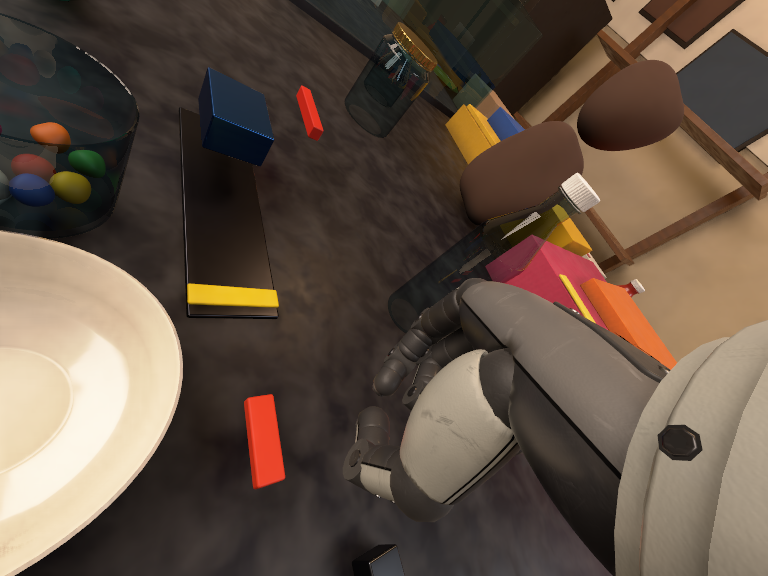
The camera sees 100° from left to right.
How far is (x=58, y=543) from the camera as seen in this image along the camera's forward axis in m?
0.135

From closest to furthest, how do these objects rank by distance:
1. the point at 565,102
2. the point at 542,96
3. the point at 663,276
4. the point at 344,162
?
the point at 344,162
the point at 663,276
the point at 565,102
the point at 542,96

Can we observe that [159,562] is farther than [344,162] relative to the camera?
No

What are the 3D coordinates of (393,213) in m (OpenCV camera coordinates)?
(0.017, -0.136, 0.585)

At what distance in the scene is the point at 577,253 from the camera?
2.930ft

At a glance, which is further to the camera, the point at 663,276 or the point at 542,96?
the point at 542,96

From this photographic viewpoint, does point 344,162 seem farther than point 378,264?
Yes

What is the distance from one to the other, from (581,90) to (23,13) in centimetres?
295.8

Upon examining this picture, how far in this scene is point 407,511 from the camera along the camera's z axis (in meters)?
0.084

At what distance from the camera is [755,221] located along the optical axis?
1742 mm

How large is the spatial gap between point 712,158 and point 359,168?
242.5 centimetres

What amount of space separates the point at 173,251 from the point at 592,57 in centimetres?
322.6

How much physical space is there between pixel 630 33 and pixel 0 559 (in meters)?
3.369

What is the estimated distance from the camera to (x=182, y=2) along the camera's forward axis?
0.509m

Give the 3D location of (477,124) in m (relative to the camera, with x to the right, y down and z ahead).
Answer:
(0.317, -0.554, 1.085)

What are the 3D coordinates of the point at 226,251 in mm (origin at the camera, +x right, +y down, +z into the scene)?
(-157, -36, 320)

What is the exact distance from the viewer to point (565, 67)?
253.8 cm

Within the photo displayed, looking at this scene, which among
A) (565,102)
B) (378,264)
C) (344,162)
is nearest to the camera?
(378,264)

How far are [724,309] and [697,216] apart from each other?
0.545 metres

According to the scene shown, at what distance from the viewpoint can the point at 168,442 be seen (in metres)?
0.219

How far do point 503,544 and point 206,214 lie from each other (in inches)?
18.74

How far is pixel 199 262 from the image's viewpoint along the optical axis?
0.296m

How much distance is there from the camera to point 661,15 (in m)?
2.034
